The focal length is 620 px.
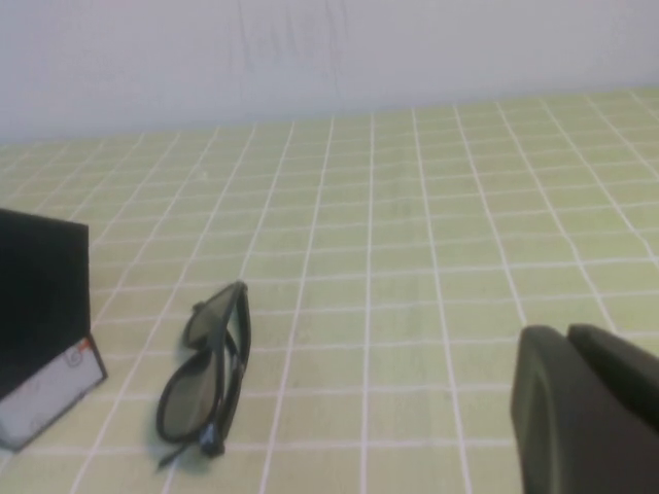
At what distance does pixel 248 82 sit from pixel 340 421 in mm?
522

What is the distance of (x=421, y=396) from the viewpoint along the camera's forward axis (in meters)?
0.357

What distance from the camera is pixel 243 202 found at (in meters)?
0.610

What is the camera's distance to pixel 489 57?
0.706m

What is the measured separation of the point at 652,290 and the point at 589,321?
5.6 centimetres

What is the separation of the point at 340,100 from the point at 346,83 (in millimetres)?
23

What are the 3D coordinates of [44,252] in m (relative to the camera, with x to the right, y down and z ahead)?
(-0.159, -0.005, 0.354)

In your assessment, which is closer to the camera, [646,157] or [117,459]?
[117,459]

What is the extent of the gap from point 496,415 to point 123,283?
312mm

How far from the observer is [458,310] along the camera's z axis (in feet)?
1.384

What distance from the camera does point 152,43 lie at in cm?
74.3

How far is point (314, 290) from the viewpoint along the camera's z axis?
0.463 metres

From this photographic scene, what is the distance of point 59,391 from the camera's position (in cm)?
37.3

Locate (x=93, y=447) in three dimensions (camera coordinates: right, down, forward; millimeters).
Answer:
(-131, 105, 354)

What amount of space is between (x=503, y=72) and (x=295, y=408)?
0.514m

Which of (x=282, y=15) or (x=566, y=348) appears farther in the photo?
(x=282, y=15)

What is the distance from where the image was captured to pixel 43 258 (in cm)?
35.4

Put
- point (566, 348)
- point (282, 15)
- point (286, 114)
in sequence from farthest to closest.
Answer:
point (286, 114)
point (282, 15)
point (566, 348)

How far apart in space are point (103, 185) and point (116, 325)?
0.932 ft

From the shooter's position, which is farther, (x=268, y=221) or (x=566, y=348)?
(x=268, y=221)

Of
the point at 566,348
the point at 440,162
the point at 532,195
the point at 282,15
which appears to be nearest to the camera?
the point at 566,348

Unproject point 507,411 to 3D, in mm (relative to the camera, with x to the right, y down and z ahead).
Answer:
(98, 82, 341)

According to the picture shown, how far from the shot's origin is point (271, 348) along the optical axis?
41.0 centimetres
